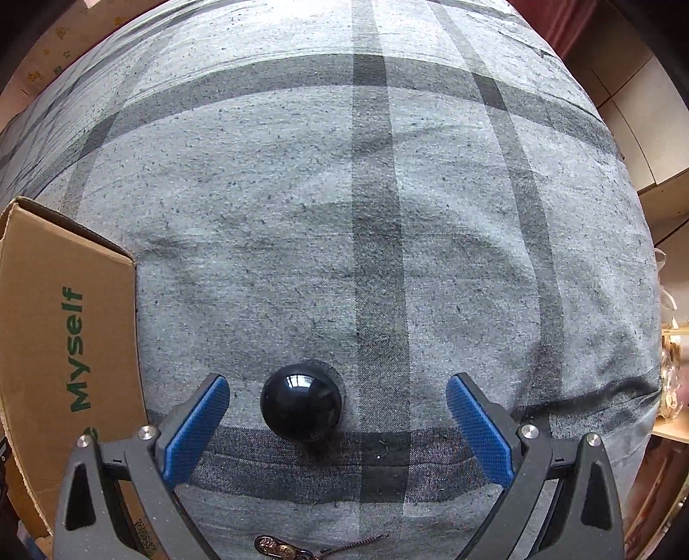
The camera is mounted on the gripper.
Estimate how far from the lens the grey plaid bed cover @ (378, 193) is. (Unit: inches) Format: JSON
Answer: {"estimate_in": 5.9}
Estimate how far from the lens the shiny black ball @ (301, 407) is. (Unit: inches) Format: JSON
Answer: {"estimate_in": 4.1}
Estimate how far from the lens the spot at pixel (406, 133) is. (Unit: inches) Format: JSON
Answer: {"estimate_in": 6.2}
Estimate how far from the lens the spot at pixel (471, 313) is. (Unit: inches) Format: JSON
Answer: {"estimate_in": 5.6}
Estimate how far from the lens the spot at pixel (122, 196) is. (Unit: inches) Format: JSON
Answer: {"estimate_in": 6.0}
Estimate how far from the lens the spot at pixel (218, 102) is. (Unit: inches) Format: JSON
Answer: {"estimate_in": 6.4}
